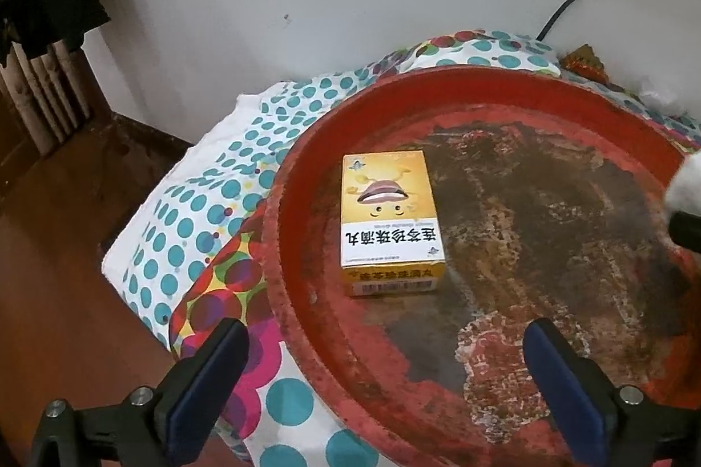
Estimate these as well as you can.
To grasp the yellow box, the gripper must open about 50 mm.
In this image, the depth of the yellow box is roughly 171 mm.
